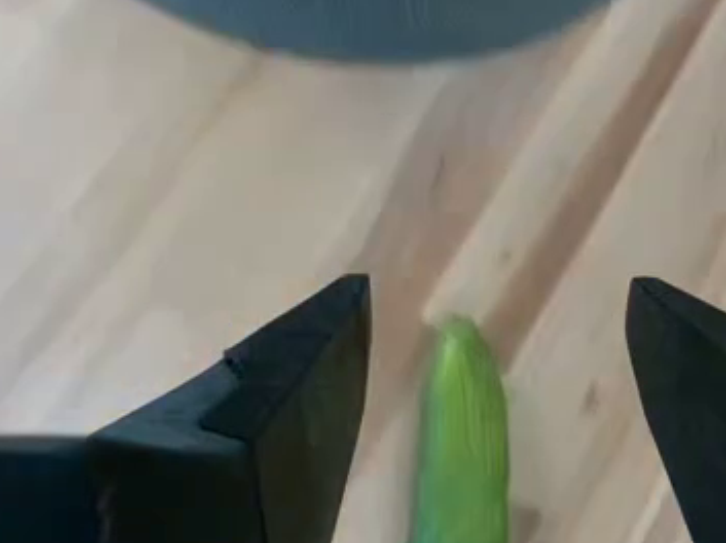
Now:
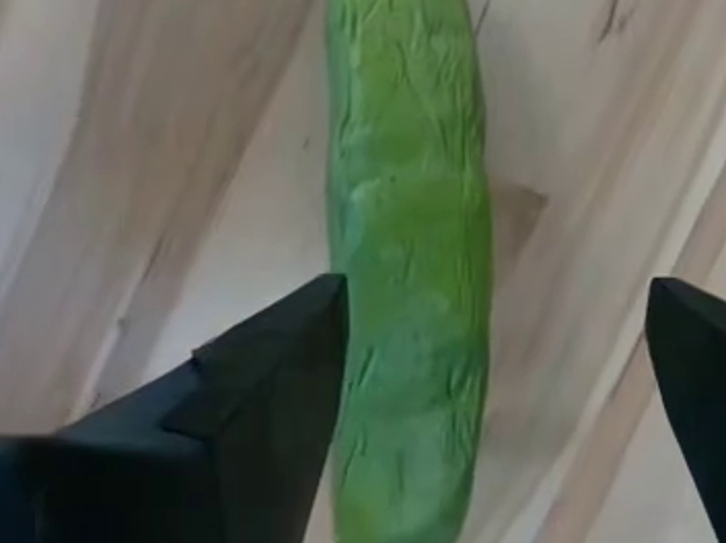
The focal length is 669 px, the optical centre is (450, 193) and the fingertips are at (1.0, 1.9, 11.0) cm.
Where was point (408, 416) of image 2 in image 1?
out of view
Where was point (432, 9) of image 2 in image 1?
[485, 406]
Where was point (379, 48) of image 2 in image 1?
[454, 434]
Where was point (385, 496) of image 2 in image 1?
out of view
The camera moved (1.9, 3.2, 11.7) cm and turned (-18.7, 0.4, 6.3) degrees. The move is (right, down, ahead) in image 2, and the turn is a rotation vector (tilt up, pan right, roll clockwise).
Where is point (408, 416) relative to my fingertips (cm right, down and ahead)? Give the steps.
Match in image 1: out of view, so can't triangulate
Depth by eye ≈ 14.6 cm
Right of the camera = (x - centre x) · depth / focal length = (408 - 450) · 14.6 / 669 = -0.9 cm
Down from the camera = (y - centre y) · depth / focal length = (416 - 193) · 14.6 / 669 = 4.9 cm
From the fingertips = (right, down, depth) - fingertips = (-0.9, 4.9, 14.6) - (1.0, 1.9, 11.0) = (-1.9, 3.0, 3.6) cm
Between the fingers? no
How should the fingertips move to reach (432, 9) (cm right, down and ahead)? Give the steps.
Match in image 1: (485, 406)
Lens distortion: small
With the camera's turn undone = (485, 406) rotated by (18.7, -0.4, -6.3) degrees = (489, 177)
Parallax in y = 177 - 9 = 168 px
Pixels from centre = 177 - 193 = -16 px
Depth = (focal length · move down - pixels from centre · move ahead) / parallax = (669 · 3.2 - (-16) · 11.7) / 168 = (2140.8 - (-187.2)) / 168 = 2328 / 168 = 13.9 cm
Right of the camera = (x - centre x) · depth / focal length = (432 - 450) · 13.9 / 669 = -0.4 cm
Down from the camera = (y - centre y) · depth / focal length = (9 - 193) · 13.9 / 669 = -3.8 cm
From the fingertips = (right, down, depth) - fingertips = (-0.4, -3.8, 13.9) - (1.0, 1.9, 11.0) = (-1.4, -5.7, 2.9) cm
Between the fingers? no
